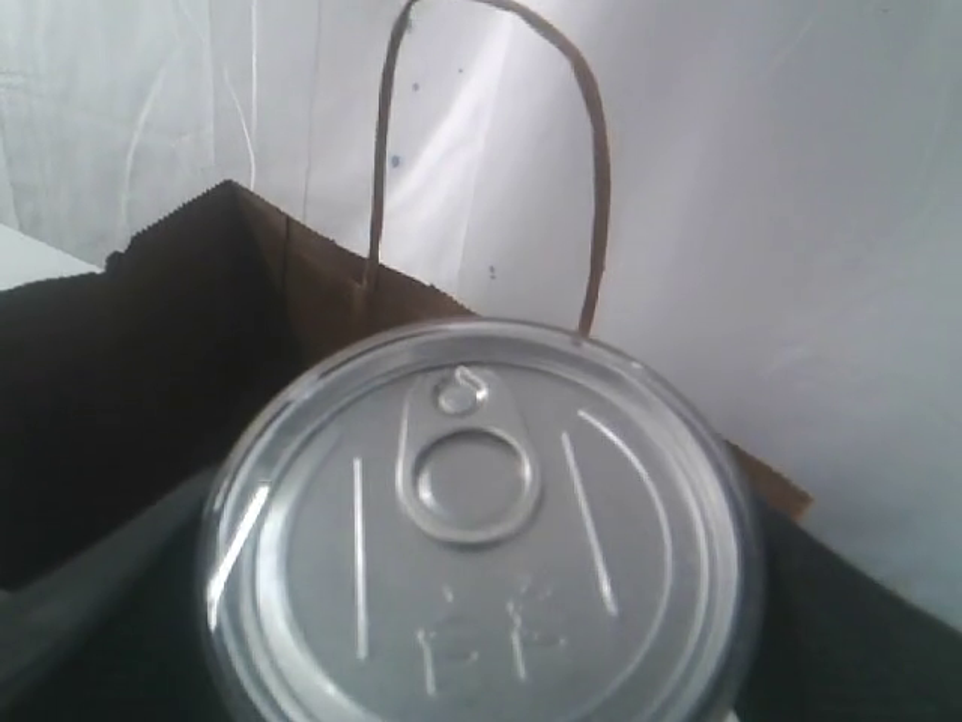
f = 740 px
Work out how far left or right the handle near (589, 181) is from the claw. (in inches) Right 3.3 in
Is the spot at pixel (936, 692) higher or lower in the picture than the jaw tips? Lower
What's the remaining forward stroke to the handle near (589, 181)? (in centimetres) ~42.1 cm
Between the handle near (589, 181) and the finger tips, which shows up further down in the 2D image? The finger tips
